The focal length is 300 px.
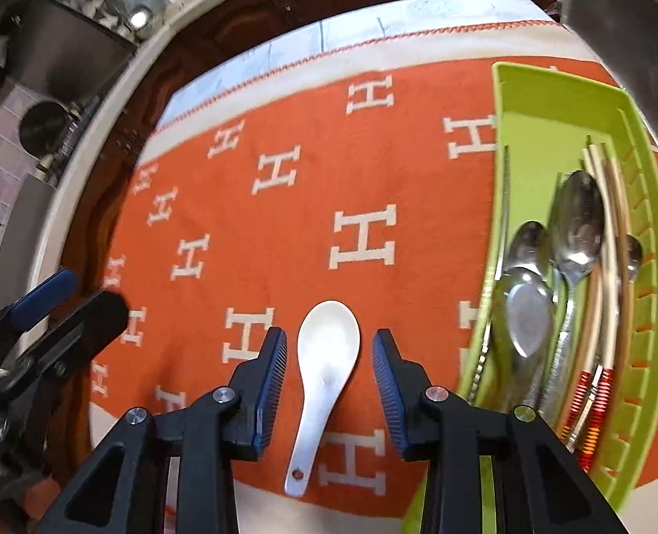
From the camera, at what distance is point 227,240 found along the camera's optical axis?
0.837 feet

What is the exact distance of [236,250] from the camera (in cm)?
24.7

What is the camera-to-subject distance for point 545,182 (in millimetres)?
159

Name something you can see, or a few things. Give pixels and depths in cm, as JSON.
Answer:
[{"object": "green plastic tray", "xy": [558, 117], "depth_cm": 16.0}, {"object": "white ceramic soup spoon", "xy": [322, 380], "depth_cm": 17.7}]

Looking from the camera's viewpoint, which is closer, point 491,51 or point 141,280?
point 491,51

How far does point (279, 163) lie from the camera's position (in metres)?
0.260

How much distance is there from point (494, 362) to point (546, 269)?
2.42 inches

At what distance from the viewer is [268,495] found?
168 mm

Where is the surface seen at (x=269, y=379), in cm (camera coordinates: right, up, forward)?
(-1.9, -3.6, 8.9)

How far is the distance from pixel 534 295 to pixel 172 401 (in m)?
0.288

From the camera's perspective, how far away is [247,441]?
0.065 meters

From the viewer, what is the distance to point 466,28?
23.2 centimetres

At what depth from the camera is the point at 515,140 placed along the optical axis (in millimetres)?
175

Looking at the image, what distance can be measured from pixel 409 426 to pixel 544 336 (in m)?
0.097

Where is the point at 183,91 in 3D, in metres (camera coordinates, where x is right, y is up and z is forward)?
(-0.286, 0.344, 0.463)

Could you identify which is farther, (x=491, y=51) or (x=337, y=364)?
(x=491, y=51)

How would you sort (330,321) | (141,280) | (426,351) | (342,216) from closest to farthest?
(426,351) < (330,321) < (342,216) < (141,280)

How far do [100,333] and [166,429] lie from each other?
0.046m
